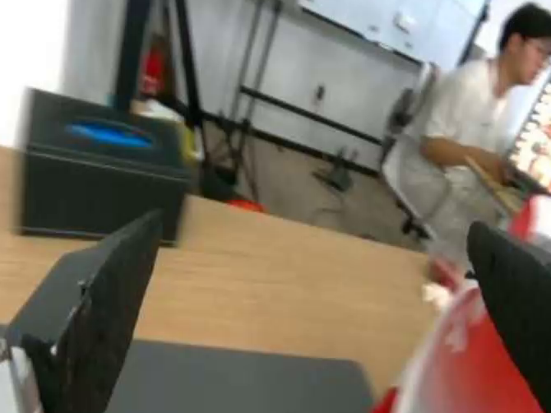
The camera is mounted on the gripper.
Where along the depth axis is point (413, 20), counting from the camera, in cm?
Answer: ~293.3 centimetres
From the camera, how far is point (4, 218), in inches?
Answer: ~19.7 inches
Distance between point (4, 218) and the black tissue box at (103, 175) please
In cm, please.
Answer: ~13.3 centimetres
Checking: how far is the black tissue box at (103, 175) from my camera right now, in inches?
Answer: ~19.6 inches
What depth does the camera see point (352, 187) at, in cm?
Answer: ~330.9 centimetres
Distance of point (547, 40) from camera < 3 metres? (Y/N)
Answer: Y
